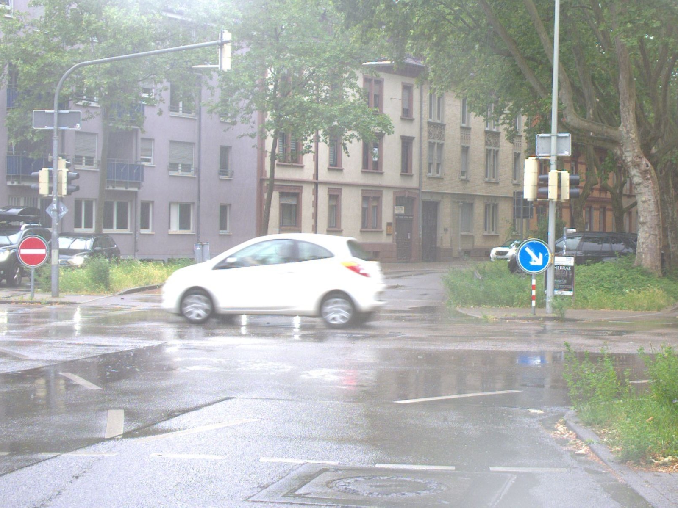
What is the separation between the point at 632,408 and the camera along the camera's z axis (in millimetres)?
11212

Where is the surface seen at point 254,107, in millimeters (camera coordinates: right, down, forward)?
(-3771, -6511, 64978)

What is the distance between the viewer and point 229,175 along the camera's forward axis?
70.2 m

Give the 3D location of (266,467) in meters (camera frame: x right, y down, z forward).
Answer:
(-0.45, 1.32, 9.00)

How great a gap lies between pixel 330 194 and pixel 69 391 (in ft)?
158

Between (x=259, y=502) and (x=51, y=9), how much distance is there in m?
54.5

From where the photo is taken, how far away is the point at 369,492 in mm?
8360

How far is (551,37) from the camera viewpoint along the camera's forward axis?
43.0 metres

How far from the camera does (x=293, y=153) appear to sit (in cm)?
6802

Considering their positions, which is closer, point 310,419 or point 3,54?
point 310,419

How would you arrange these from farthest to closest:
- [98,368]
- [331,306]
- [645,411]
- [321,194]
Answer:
[321,194] > [98,368] > [331,306] > [645,411]

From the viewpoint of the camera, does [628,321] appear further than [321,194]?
No

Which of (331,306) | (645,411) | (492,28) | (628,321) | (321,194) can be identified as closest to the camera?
(645,411)

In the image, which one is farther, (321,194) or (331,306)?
(321,194)

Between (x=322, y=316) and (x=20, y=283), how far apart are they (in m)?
9.55

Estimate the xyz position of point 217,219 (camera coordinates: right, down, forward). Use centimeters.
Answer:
(-582, -165, 6938)

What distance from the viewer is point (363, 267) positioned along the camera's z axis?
74.1 feet

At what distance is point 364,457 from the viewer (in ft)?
31.5

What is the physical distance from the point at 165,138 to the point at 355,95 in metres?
8.90

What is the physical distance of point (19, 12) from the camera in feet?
171

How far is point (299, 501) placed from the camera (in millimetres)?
8066

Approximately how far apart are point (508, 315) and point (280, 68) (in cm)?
3838

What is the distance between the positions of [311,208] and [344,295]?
53512 millimetres
